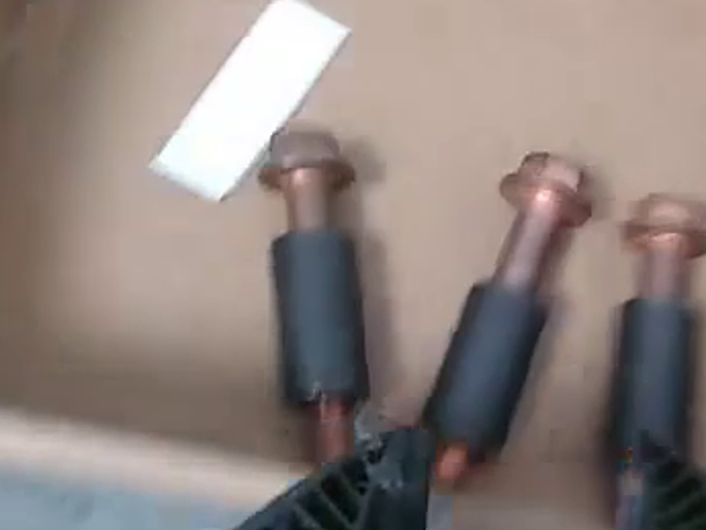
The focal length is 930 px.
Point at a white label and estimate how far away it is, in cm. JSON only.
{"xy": [250, 95], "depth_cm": 21.2}
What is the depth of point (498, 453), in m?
0.199
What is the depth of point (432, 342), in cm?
20.6
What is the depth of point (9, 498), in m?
0.180
